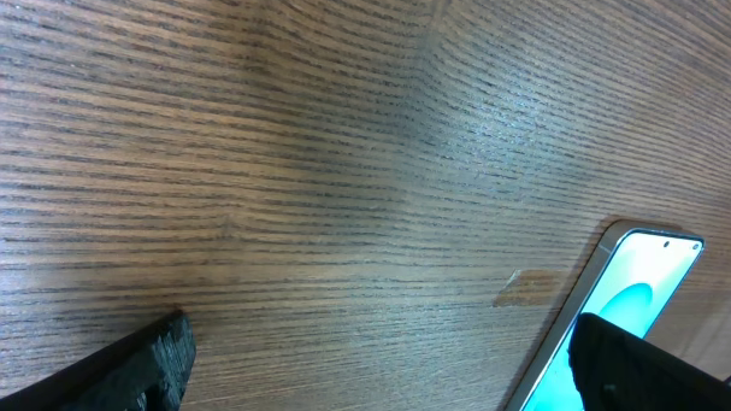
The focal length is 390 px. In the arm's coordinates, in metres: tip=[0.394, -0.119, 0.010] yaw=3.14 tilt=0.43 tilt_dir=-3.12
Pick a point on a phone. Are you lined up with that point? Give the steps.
Phone: pixel (646, 254)
Where the gripper would land: (350, 279)
Gap right in the picture ≈ 0.130 m
Gap up in the picture ≈ -0.023 m (as if seen from straight overhead; perspective puts the point's pixel above the landing spot)
Picture right, in the arm's axes = (cos(yaw), sin(yaw)) = (cos(3.14), sin(3.14)) = (-1.000, 0.002)
Picture up, in the arm's axes = (-sin(yaw), cos(yaw)) = (-0.002, -1.000)
Move = gap right · picture right + gap up · picture up = 0.130 · (-1.000, 0.002) + (-0.023) · (-0.002, -1.000) = (-0.130, 0.023) m
Target = tip + move = (0.394, -0.119) + (-0.130, 0.023) = (0.264, -0.096) m
Distance to move = √((-0.130)² + 0.023²) = 0.132 m
Lined up (within 0.02 m)? 0.132 ≥ 0.02, so no
